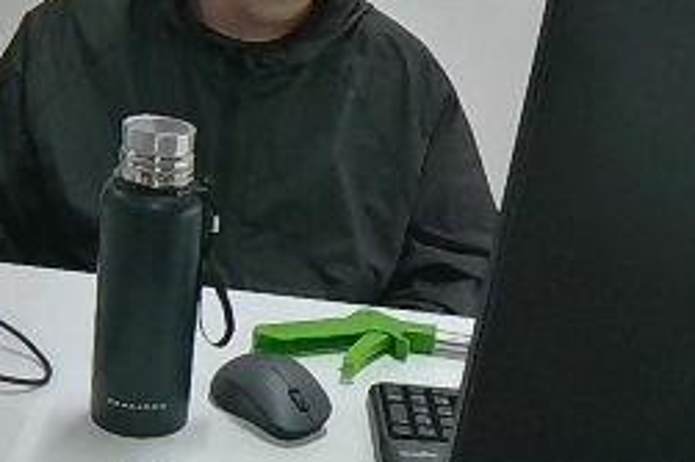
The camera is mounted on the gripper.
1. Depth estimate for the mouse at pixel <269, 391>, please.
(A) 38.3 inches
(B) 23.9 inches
(A)
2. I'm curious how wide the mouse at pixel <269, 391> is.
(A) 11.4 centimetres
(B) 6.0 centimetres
(B)
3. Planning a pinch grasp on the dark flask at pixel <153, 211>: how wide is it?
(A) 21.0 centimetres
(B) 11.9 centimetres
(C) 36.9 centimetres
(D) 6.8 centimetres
(D)
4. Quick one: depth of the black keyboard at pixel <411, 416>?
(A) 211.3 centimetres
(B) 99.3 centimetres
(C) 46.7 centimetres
(B)
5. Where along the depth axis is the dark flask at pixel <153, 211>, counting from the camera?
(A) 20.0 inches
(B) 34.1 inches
(B)
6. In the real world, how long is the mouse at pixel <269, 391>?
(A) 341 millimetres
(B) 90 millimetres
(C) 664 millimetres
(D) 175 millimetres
(B)
